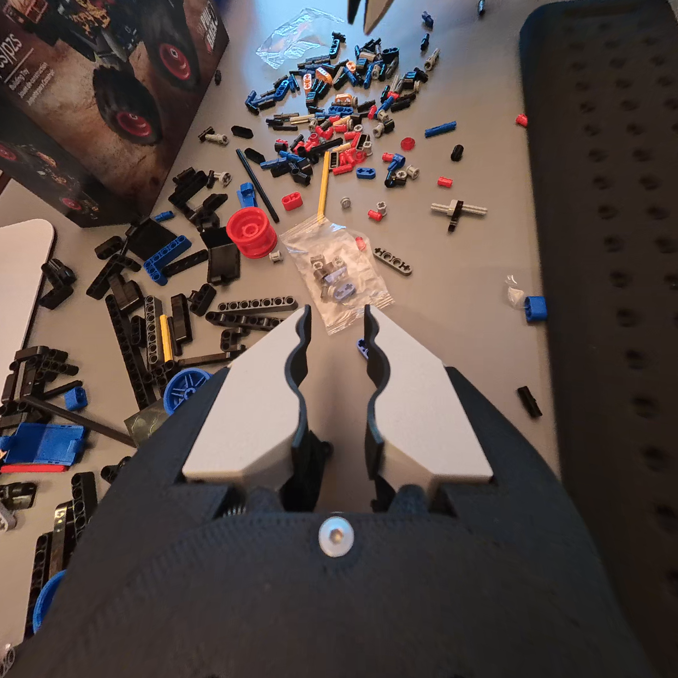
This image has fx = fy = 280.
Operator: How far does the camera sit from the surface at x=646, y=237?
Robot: 15.2 cm or so.
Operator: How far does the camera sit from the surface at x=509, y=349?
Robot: 16.3 cm or so.
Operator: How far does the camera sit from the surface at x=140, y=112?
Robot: 23.1 cm or so.
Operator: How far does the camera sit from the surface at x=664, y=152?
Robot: 16.7 cm or so.
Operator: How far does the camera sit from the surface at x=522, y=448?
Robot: 6.8 cm or so.
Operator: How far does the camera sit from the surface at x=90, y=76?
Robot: 19.5 cm or so.
